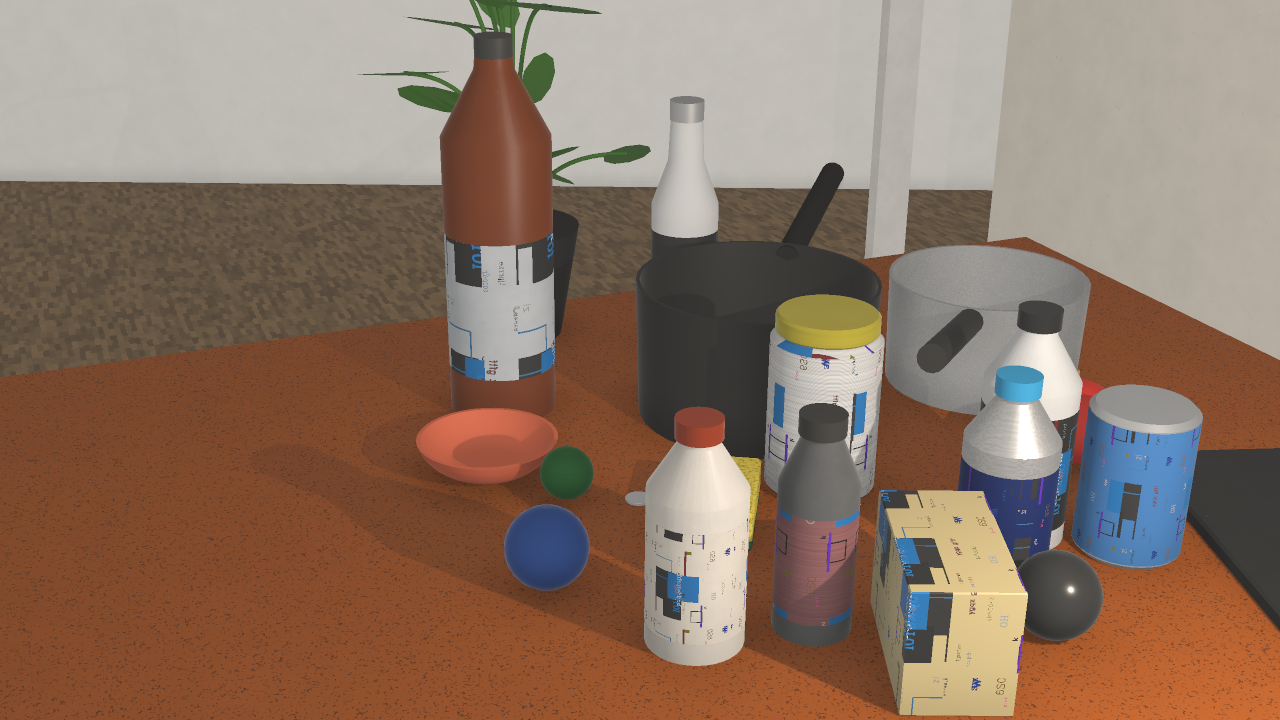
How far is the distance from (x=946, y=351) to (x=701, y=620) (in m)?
0.297

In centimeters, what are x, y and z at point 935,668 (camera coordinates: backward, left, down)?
(-87.1, -17.0, 17.8)

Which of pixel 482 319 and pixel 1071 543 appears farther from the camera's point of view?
pixel 482 319

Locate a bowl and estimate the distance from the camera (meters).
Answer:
[486,444], 1.199 meters

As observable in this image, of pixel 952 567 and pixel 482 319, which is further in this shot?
pixel 482 319

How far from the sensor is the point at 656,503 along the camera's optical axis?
900 mm

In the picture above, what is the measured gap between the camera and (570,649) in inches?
37.22

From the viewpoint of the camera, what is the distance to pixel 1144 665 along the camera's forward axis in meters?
0.934

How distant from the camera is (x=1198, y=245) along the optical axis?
2547mm

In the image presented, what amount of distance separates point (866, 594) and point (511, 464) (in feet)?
1.010

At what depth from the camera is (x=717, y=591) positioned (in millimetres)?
912

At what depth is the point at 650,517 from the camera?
2.987 ft

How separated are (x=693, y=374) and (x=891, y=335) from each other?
22.5 centimetres

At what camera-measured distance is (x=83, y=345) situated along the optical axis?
305.8 cm

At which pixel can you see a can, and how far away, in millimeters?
(1136, 476), 1010 millimeters

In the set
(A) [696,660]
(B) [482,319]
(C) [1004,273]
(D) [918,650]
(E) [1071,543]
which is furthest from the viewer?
(C) [1004,273]

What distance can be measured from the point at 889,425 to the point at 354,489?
437 mm

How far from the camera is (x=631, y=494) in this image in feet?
3.711

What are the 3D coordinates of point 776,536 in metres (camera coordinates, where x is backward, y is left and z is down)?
(-0.945, -0.085, 0.110)
